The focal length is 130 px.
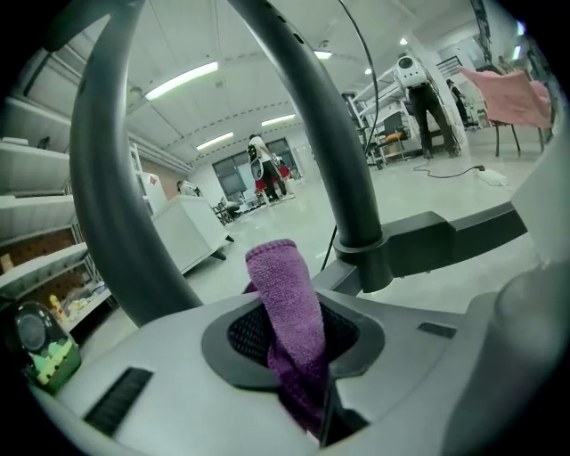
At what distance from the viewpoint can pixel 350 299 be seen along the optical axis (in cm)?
7.9

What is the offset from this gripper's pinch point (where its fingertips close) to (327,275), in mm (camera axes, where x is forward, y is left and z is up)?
(24, -34, 0)

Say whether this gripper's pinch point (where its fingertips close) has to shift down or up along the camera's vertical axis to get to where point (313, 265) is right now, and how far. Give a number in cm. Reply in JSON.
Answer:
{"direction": "down", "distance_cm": 6.6}

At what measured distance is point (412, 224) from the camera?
118mm

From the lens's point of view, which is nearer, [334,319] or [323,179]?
[334,319]

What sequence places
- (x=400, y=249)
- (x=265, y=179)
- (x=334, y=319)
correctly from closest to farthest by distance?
(x=334, y=319), (x=400, y=249), (x=265, y=179)

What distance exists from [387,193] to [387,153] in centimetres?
343.8

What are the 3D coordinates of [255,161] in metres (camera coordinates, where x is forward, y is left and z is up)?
(2.841, 0.727, 1.435)

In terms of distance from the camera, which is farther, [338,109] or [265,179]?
[265,179]

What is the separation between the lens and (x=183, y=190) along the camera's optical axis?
112.40 inches

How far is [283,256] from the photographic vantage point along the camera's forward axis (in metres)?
0.085

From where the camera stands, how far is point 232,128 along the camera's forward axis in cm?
403.8

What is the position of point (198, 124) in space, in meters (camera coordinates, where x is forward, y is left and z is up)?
(2.925, 2.570, 2.912)

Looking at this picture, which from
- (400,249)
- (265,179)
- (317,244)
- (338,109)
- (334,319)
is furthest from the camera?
(265,179)

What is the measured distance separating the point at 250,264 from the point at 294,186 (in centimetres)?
334.1

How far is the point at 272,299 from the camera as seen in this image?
74 millimetres

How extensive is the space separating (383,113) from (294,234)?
4.515m

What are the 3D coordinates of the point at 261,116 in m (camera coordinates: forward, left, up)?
(4.001, 0.927, 3.886)

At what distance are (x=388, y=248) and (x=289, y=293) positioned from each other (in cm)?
11.8

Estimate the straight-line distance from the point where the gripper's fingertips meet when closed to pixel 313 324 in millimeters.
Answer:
41

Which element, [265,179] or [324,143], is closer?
[324,143]

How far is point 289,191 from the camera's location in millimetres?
3218

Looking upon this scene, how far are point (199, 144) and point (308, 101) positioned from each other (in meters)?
5.628

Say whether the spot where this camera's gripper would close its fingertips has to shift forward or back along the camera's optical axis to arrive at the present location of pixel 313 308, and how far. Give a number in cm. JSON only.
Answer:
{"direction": "back", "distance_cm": 3.4}

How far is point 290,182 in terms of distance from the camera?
10.435ft

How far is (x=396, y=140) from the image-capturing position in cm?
199.9
